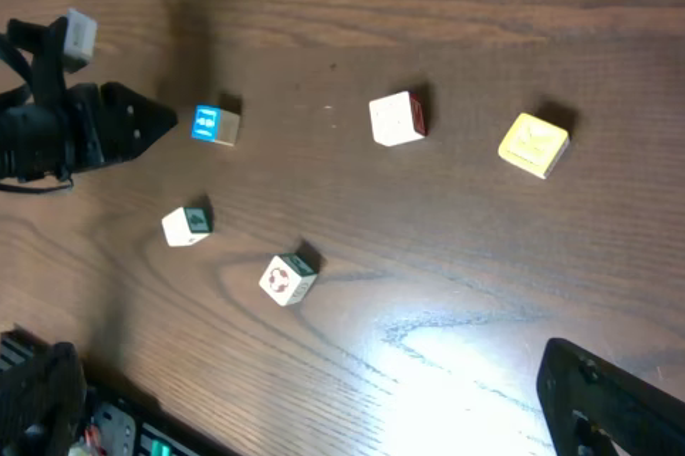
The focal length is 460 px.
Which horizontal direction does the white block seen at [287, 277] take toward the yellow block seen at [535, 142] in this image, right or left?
right
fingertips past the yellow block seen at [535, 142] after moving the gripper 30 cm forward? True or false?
true
